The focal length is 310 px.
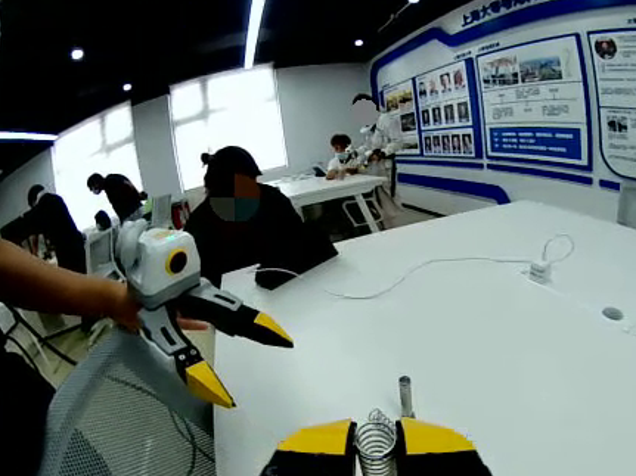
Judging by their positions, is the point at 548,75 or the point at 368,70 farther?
the point at 368,70

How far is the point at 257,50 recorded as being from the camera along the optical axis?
4061 millimetres

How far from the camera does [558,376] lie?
0.842ft

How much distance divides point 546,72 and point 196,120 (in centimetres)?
437.8

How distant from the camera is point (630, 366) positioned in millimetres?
213

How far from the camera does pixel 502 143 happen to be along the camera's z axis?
7.902 ft

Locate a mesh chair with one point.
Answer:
[123, 469]

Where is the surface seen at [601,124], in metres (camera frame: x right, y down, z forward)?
(1.845, -0.880, 1.358)

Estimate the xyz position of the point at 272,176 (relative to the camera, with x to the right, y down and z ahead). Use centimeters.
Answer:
(-71.1, -94.3, 465.6)

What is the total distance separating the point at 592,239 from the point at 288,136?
14.557 feet

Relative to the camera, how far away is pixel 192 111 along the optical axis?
13.757 feet

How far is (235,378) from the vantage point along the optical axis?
407 millimetres

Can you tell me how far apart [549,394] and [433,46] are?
3.77 metres

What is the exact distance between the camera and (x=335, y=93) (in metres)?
4.61

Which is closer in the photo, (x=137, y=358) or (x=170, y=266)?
(x=170, y=266)

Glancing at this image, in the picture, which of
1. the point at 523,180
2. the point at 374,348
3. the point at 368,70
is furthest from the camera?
the point at 368,70

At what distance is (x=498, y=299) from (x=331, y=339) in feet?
0.94

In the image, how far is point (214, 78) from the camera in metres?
4.17
